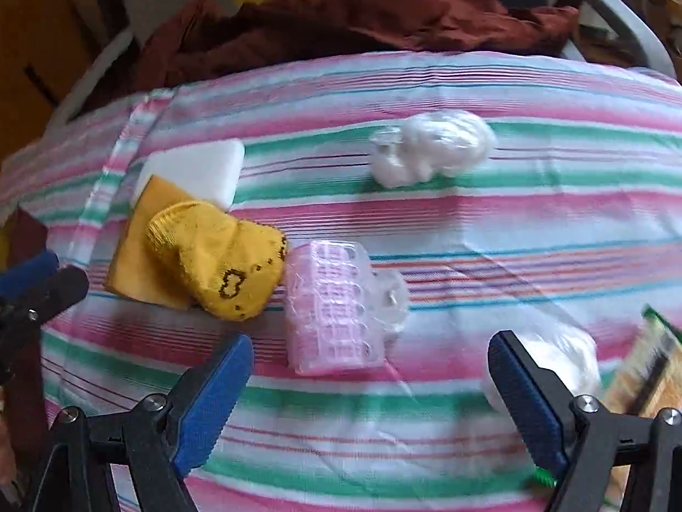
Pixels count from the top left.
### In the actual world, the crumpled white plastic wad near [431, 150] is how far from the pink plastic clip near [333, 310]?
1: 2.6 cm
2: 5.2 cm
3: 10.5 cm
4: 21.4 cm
3

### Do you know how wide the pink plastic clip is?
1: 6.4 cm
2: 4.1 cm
1

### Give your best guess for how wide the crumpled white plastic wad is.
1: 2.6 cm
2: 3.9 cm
2

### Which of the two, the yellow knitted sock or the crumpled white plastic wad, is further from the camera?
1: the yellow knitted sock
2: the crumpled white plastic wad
2

